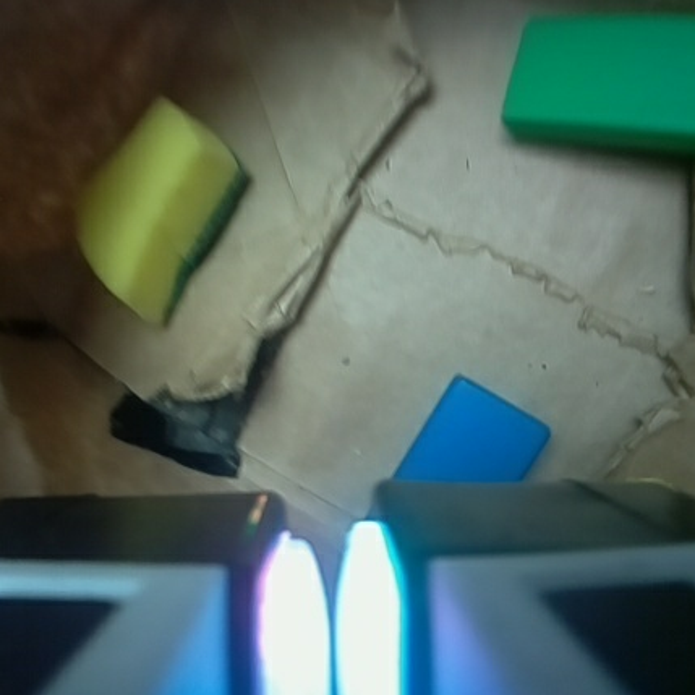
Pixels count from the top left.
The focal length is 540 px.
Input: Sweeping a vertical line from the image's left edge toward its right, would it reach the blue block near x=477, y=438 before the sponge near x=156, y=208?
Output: no
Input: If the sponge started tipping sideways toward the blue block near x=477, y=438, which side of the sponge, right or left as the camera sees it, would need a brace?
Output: right
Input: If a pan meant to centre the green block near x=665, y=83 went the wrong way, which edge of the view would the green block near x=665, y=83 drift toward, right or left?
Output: right
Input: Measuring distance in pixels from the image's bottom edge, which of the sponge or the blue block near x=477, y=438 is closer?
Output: the blue block
